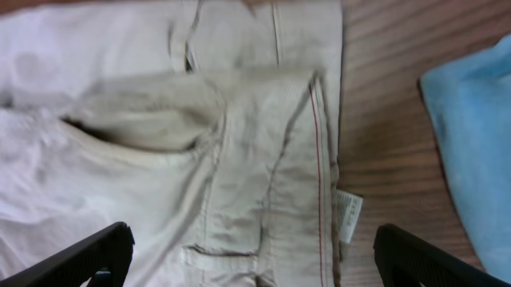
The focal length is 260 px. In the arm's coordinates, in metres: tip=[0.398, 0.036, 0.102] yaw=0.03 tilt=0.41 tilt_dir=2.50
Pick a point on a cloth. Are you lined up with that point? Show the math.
Cloth: at (465, 86)
Spot straight below the gripper: (299, 165)
Error right in the picture ≈ 0.096 m
Error up in the picture ≈ 0.057 m
Picture right, in the arm's axes = (cos(yaw), sin(yaw)) = (cos(0.03), sin(0.03)) = (1.000, 0.030)
Picture up, in the arm's axes = (-sin(yaw), cos(yaw)) = (-0.030, 1.000)
Move = error right · picture right + error up · picture up = 0.096 · (1.000, 0.030) + 0.057 · (-0.030, 1.000) = (0.094, 0.060) m
New position = tip + move = (0.398, 0.036) + (0.094, 0.060) = (0.492, 0.096) m
Length of the move = √(0.094² + 0.060²) = 0.112 m
Lined up (within 0.02 m)? 0.112 ≥ 0.02, so no
